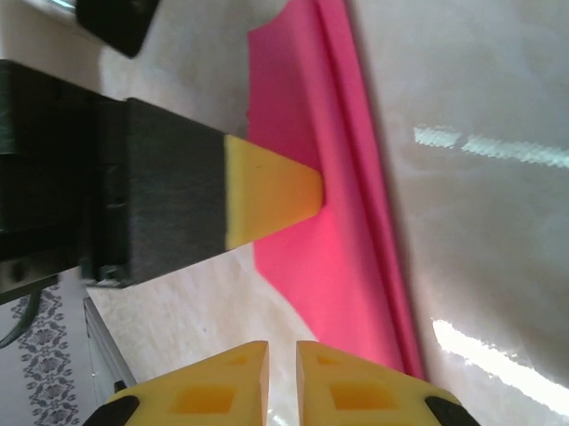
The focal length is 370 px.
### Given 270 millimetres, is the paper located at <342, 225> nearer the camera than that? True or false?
True

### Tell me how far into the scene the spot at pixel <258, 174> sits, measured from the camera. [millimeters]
109

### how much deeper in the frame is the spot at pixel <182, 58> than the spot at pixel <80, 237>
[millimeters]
100

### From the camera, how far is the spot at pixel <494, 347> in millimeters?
96

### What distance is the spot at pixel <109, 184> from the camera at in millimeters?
108

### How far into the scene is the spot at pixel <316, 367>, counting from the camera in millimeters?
74

